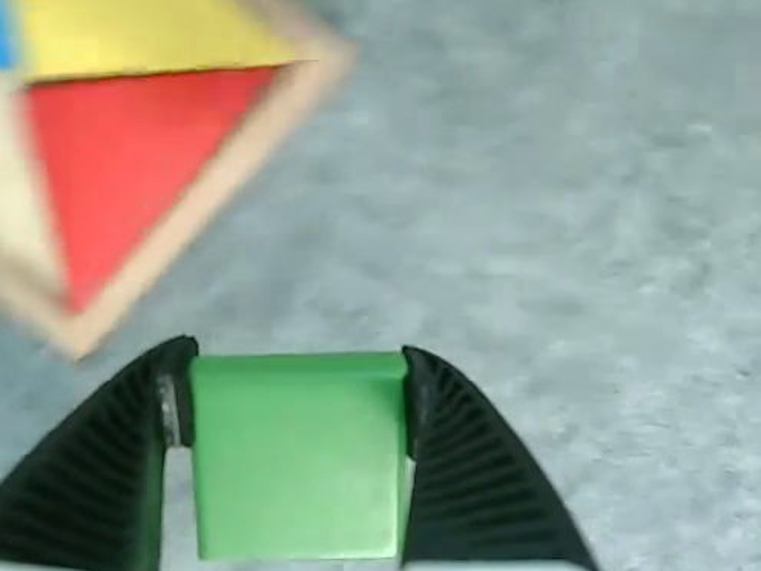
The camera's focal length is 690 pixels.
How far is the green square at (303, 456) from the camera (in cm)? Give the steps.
Physical size: about 3.4 cm
Endpoints: (193, 458), (404, 455)
Apparent size = sqrt((404 - 193)^2 + (458 - 455)^2) = 211 px
Distance from the camera = focal length * physical size / apparent size = 690 * 3.4 / 211 = 11.1 cm
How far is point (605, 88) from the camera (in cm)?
19.5
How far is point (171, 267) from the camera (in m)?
0.212
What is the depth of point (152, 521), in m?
0.092
